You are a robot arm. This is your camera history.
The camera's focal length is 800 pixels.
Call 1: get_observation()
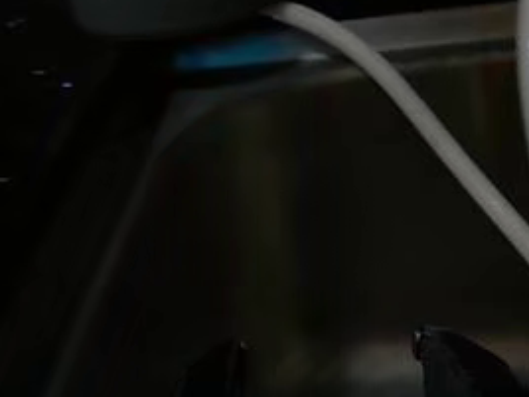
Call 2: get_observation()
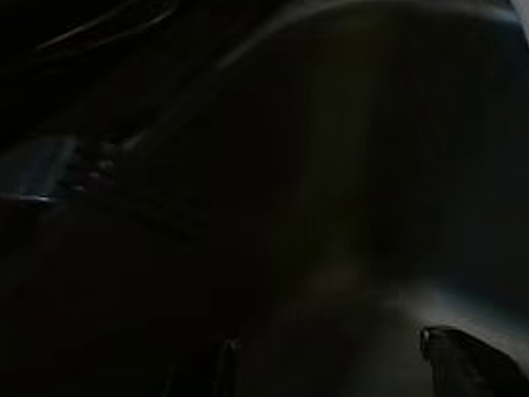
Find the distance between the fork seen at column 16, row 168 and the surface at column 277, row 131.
Somewhere around 141 mm.
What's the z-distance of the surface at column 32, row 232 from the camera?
Estimated at 241 mm.
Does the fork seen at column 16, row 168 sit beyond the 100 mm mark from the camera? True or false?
true
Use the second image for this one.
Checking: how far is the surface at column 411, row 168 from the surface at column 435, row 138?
The distance is about 20 mm.
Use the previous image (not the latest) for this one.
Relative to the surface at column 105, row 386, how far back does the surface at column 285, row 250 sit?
159 mm behind.
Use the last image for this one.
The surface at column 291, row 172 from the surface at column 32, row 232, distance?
Roughly 158 mm in a straight line.
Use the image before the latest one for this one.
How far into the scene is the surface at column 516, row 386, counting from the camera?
The surface at column 516, row 386 sits about 91 mm away.
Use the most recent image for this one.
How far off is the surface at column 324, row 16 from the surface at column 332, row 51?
About 16 mm.
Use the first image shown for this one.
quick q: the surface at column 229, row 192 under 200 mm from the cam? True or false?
false
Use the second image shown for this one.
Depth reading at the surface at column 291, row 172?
That's 375 mm.
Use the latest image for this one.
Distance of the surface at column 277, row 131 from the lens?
About 357 mm.
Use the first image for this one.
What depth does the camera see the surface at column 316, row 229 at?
Close to 402 mm.
